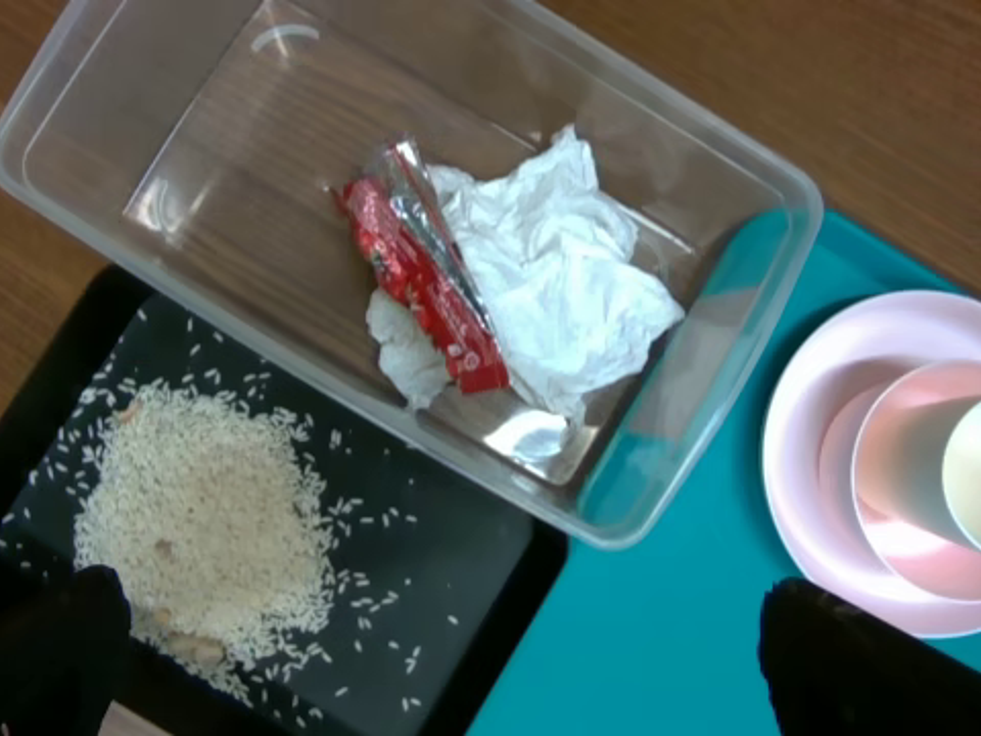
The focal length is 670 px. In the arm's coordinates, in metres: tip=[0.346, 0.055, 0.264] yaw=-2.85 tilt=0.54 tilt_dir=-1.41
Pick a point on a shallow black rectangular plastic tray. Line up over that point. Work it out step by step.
Shallow black rectangular plastic tray: pixel (479, 555)
Spot straight below the gripper: (408, 470)
Gap right in the image: about 0.039 m
Gap up in the image: about -0.046 m
Image right, in the arm's axes = (cos(yaw), sin(yaw)) = (cos(-2.85), sin(-2.85)) = (-0.958, -0.287)
Image up, in the arm's axes = (-sin(yaw), cos(yaw)) = (0.287, -0.958)
Move = gap right * image right + gap up * image up = 0.039 * (-0.958, -0.287) + (-0.046) * (0.287, -0.958) = (-0.051, 0.033) m
New position = tip + move = (0.346, 0.055) + (-0.051, 0.033) = (0.295, 0.088) m
Distance to move = sqrt((-0.051)^2 + 0.033^2) = 0.061 m
Lined up already (within 0.02 m)? 0.061 >= 0.02, so no
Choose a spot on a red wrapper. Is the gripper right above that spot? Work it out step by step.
Red wrapper: pixel (389, 197)
Spot straight below the gripper: (408, 470)
Gap right in the image: about -0.012 m
Gap up in the image: about 0.135 m
Image right, in the arm's axes = (cos(yaw), sin(yaw)) = (cos(-2.85), sin(-2.85)) = (-0.958, -0.287)
Image up, in the arm's axes = (-sin(yaw), cos(yaw)) = (0.287, -0.958)
Move = gap right * image right + gap up * image up = -0.012 * (-0.958, -0.287) + 0.135 * (0.287, -0.958) = (0.050, -0.126) m
New position = tip + move = (0.346, 0.055) + (0.050, -0.126) = (0.396, -0.071) m
Distance to move = sqrt(0.050^2 + (-0.126)^2) = 0.136 m
Lined up (within 0.02 m)? 0.136 >= 0.02, so no
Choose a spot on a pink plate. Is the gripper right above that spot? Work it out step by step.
Pink plate: pixel (902, 330)
Spot straight below the gripper: (408, 470)
Gap right in the image: about 0.278 m
Gap up in the image: about 0.080 m
Image right, in the arm's axes = (cos(yaw), sin(yaw)) = (cos(-2.85), sin(-2.85)) = (-0.958, -0.287)
Image up, in the arm's axes = (-sin(yaw), cos(yaw)) = (0.287, -0.958)
Move = gap right * image right + gap up * image up = 0.278 * (-0.958, -0.287) + 0.080 * (0.287, -0.958) = (-0.243, -0.156) m
New position = tip + move = (0.346, 0.055) + (-0.243, -0.156) = (0.103, -0.101) m
Distance to move = sqrt((-0.243)^2 + (-0.156)^2) = 0.289 m
Lined up (within 0.02 m)? 0.289 >= 0.02, so no
